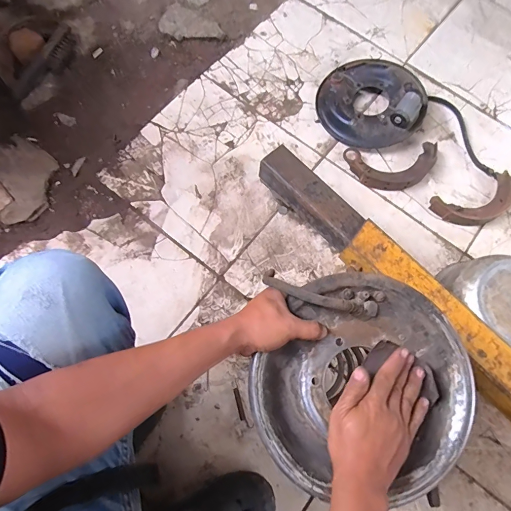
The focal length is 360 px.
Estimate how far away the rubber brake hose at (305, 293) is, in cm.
44.2
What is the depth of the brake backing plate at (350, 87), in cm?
93.4
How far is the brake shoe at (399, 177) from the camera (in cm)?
90.0
